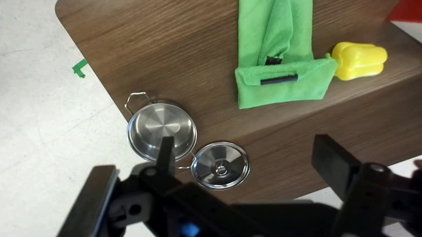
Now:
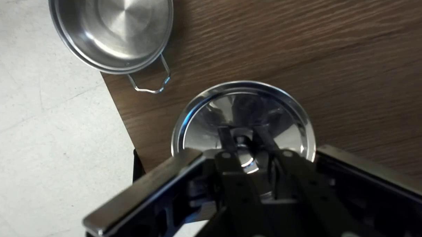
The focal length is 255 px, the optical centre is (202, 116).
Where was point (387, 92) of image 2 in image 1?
[308, 145]
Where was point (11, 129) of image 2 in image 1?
[15, 166]
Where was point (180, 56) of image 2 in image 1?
[197, 142]
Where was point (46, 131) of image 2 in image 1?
[49, 162]
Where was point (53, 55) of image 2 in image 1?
[47, 96]
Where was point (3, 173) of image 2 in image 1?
[12, 205]
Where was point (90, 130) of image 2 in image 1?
[91, 154]
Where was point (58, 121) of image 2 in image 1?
[60, 152]
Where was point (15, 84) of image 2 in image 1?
[13, 126]
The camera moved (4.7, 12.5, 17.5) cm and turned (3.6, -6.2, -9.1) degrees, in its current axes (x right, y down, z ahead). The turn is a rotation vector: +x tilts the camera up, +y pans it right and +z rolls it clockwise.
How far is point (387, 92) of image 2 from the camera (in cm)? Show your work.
Match in image 1: (308, 145)
Lens distortion: small
With the camera's turn undone = (308, 145) rotated by (-3.6, 6.2, 9.1) degrees = (336, 183)
Disparity in y = 183 - 92 = 91 px
Pixels from centre = 183 - 116 = 67 px
Depth = (focal length * move down - pixels from centre * move ahead) / disparity = (255 * 12.5 - 67 * 17.5) / 91 = (3187.5 - 1172.5) / 91 = 2015 / 91 = 22.1 cm
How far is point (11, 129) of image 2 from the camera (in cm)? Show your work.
Match in image 1: (15, 166)
Lens distortion: small
With the camera's turn undone = (15, 166) rotated by (-3.6, 6.2, 9.1) degrees = (46, 152)
Disparity in x = 46 - 11 = 35 px
Pixels from centre = 46 - 202 = -156 px
Depth = (focal length * move right - pixels from centre * move ahead) / disparity = (255 * 4.7 - (-156) * 17.5) / 35 = (1198.5 - (-2730)) / 35 = 3928.5 / 35 = 112.2 cm
